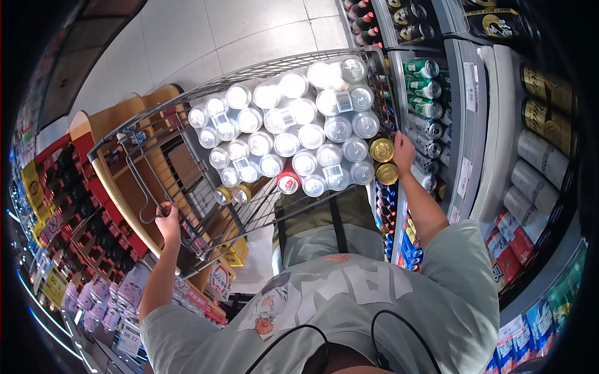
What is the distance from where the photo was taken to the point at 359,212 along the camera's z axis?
0.62 meters

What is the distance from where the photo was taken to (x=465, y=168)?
31.9 cm

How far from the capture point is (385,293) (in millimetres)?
205

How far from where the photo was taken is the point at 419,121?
1.696ft

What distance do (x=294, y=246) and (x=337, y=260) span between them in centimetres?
24.9

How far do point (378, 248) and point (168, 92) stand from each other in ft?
4.64

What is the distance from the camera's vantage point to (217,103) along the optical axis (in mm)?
396

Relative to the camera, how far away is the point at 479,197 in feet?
1.15

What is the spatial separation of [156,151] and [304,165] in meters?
0.89

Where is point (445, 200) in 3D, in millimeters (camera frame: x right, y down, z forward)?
(393, 18, 411)

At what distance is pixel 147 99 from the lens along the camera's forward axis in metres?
0.86

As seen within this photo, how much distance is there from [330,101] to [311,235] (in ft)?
1.34

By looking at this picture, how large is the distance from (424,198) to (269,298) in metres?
0.39

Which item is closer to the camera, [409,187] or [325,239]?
[409,187]

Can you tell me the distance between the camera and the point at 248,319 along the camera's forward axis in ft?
0.77

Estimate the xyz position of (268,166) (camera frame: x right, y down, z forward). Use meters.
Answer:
(-0.084, -0.071, 0.493)

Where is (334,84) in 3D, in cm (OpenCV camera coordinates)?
(7.1, -22.8, 35.0)

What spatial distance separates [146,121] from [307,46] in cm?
99.8

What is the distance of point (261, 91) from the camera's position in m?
0.38
